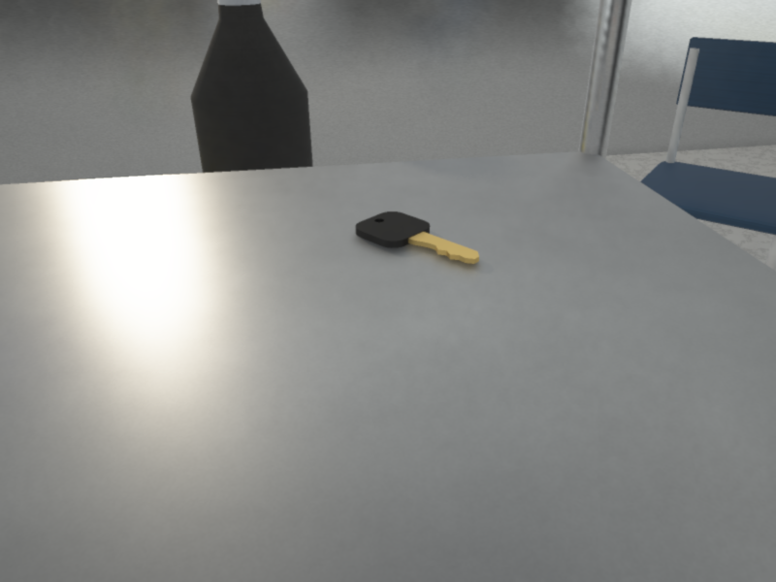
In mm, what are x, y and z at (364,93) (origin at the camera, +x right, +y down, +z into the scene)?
(-125, -1040, 3277)

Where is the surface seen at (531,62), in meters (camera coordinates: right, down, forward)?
(0.769, -1.228, 3.343)

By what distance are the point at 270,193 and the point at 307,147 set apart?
0.671 ft

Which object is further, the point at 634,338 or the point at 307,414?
the point at 634,338

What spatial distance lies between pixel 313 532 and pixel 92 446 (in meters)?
0.060

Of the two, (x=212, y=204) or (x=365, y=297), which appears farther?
(x=212, y=204)

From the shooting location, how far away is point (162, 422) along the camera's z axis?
0.503 feet

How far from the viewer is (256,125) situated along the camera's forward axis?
0.446 meters

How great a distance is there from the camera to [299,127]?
46.8 cm

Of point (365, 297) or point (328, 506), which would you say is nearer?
point (328, 506)

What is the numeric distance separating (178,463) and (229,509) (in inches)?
0.78

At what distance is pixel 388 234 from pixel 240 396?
103mm

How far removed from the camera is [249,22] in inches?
17.26

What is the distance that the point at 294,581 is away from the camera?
11.5 cm

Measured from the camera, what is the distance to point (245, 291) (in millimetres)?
211

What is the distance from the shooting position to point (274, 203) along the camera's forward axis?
0.925 ft

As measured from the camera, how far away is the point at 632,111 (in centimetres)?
357.4
